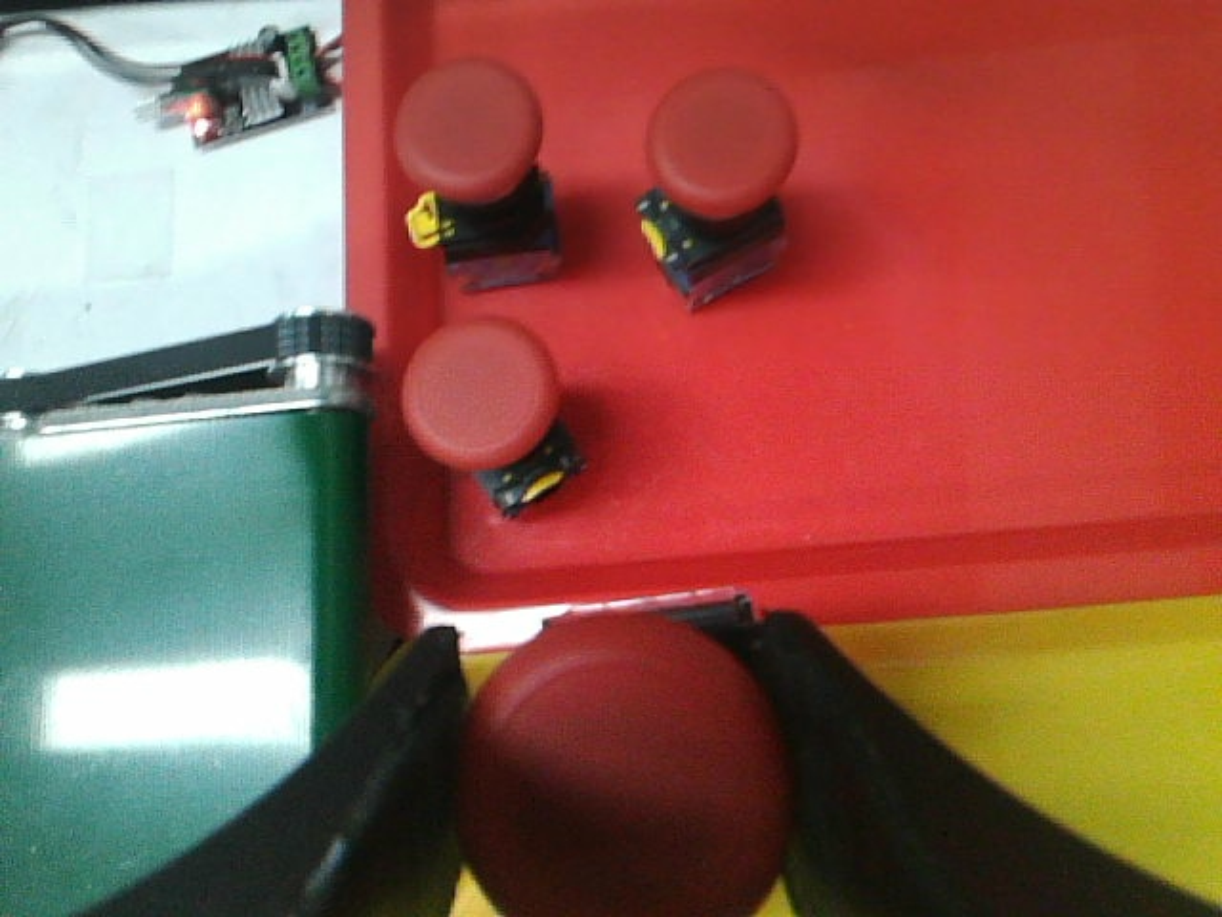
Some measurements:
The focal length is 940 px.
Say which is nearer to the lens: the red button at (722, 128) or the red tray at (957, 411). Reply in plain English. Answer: Of the red button at (722, 128) and the red tray at (957, 411), nearest the camera position is the red button.
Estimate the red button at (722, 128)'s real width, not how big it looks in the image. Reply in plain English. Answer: To fit around the red button at (722, 128), the fingers should spread 3.7 centimeters.
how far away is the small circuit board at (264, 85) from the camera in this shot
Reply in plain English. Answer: The small circuit board at (264, 85) is at a depth of 33.4 centimeters.
